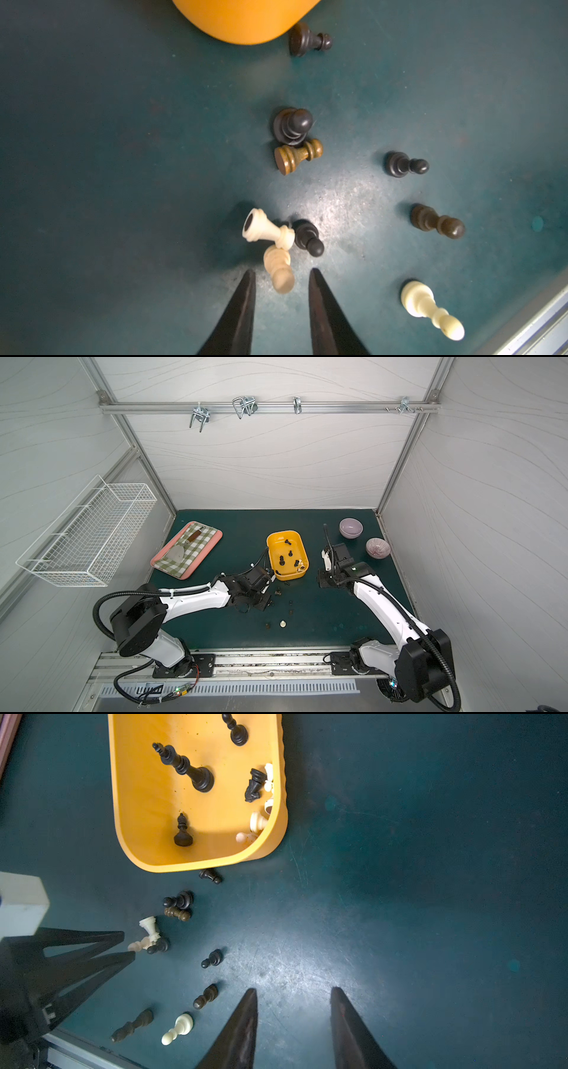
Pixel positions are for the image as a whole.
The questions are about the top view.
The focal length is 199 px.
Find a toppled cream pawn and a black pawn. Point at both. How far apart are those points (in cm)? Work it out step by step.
Toppled cream pawn: pixel (278, 270), depth ≈ 10.2 cm
Black pawn: pixel (308, 238), depth ≈ 11.2 cm
Difference across the image ≈ 2.1 cm
Depth difference = 11.2 - 10.2 = 1.0 cm
Distance = sqrt(difference across the image^2 + depth difference^2) = sqrt(2.1^2 + 1.0^2) = 2.3 cm
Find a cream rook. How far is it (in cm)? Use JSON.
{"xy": [266, 228], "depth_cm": 10.7}
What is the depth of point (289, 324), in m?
0.126
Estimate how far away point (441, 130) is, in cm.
13.5
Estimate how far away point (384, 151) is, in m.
0.129
